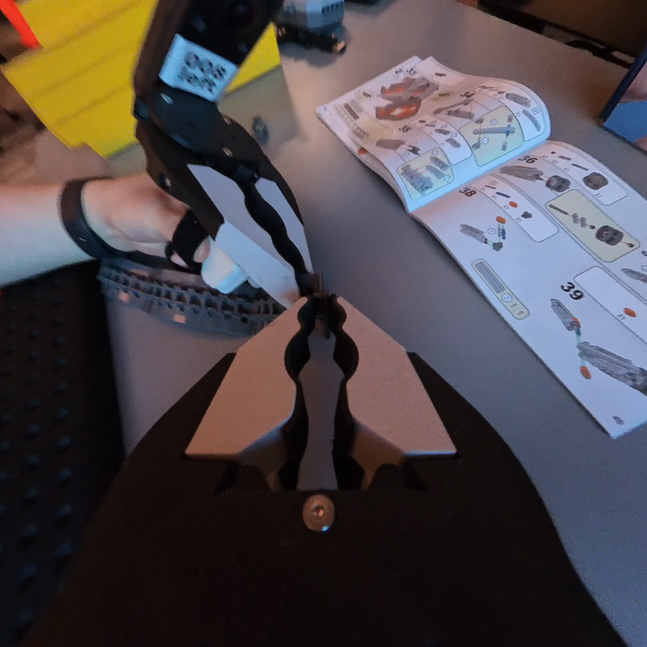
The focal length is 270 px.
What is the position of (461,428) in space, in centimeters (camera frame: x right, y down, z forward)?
(3.5, 2.7, 6.9)

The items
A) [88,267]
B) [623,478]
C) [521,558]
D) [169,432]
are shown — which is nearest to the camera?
[521,558]

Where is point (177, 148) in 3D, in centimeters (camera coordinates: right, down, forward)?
(-8.1, -9.7, 15.1)

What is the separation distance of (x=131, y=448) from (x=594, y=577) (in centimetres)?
26.7

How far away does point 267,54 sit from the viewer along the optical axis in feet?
1.116

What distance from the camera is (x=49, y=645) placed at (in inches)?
1.53

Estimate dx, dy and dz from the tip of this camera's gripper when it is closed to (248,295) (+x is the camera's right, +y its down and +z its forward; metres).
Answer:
(-0.056, -0.008, 0.057)

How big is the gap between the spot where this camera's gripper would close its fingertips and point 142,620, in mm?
129

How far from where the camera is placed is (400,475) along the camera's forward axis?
0.193ft

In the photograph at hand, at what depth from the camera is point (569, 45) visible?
27.1 cm

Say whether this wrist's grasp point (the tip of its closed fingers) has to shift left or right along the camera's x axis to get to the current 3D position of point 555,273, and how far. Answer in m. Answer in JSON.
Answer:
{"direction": "right", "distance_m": 0.151}

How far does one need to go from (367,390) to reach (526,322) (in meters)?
0.143

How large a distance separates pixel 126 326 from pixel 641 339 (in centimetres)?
36.0

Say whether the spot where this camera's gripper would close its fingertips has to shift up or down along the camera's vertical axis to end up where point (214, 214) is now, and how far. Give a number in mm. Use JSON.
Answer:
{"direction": "up", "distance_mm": 43}

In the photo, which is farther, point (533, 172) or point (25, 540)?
point (533, 172)

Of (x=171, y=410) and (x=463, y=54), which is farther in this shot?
(x=463, y=54)

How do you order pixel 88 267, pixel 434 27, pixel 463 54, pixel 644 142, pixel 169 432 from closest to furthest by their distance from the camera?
pixel 169 432 < pixel 644 142 < pixel 88 267 < pixel 463 54 < pixel 434 27

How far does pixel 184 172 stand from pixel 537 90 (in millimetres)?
310

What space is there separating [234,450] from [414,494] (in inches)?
1.62

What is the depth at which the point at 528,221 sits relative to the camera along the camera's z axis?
189 millimetres

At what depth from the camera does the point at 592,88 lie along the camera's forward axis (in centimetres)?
22.9

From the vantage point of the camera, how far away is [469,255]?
0.620 feet

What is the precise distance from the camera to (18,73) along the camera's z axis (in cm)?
26.4

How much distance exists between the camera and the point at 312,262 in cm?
22.2

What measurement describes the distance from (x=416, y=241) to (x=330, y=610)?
0.211 meters

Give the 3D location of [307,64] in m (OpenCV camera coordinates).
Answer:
(-0.021, -0.326, 0.342)

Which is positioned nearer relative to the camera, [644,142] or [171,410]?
[171,410]
